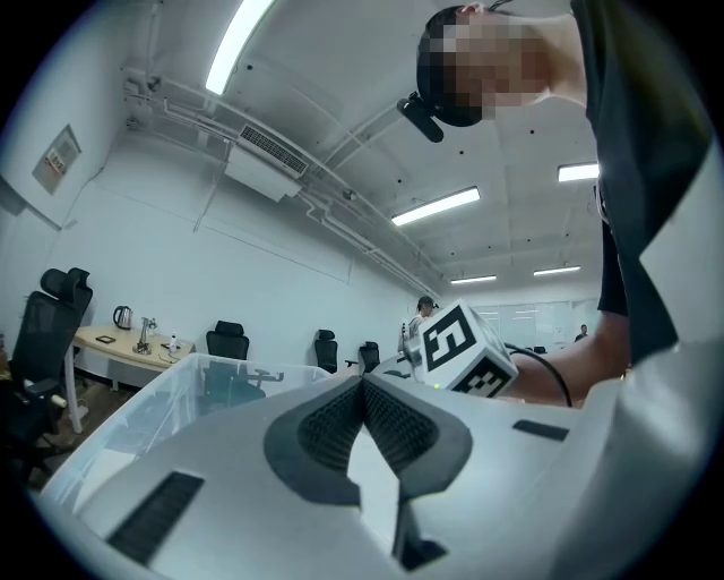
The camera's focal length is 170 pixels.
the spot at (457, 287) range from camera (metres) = 5.5
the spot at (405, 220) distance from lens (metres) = 2.3
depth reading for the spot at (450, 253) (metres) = 4.8
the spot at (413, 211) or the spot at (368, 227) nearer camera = spot at (413, 211)
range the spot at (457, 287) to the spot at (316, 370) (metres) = 6.1
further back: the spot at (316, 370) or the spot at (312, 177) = spot at (312, 177)
